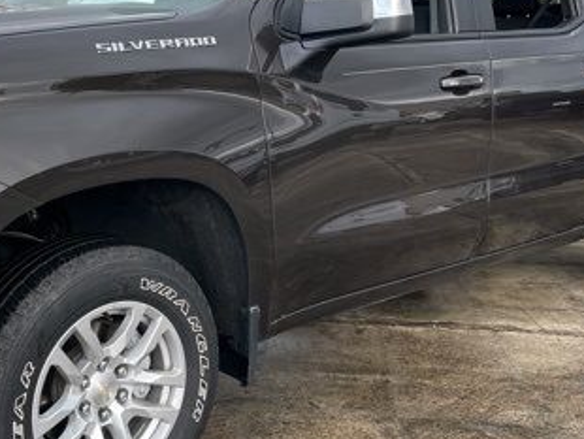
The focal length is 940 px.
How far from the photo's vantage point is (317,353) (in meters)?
4.14

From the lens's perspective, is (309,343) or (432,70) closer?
(432,70)

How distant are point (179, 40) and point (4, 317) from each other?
889mm

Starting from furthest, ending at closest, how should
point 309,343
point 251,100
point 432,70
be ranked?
point 309,343 → point 432,70 → point 251,100

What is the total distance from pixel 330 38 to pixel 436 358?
1759 millimetres

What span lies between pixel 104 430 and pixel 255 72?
1.11 metres

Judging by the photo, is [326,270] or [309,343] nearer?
[326,270]

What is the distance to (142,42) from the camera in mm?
2485

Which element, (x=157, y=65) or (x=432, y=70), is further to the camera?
(x=432, y=70)

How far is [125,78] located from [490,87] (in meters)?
1.64

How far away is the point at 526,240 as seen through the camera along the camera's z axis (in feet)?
13.3

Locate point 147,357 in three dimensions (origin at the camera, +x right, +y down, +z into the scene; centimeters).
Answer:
(-41, 39, 264)

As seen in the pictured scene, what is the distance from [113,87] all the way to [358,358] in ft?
6.79

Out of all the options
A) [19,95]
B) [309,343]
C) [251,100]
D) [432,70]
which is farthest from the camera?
[309,343]

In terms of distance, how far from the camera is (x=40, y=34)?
2323 mm

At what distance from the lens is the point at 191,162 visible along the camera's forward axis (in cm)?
255

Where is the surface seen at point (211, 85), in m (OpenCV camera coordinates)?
(-0.22, -0.37, 2.62)

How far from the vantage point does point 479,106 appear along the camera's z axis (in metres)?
3.53

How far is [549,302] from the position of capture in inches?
200

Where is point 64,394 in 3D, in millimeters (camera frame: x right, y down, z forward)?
(-600, 464, 2457)

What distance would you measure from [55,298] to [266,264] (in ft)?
2.48

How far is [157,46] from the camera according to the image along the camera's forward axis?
8.24 feet

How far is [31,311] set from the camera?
7.45 feet
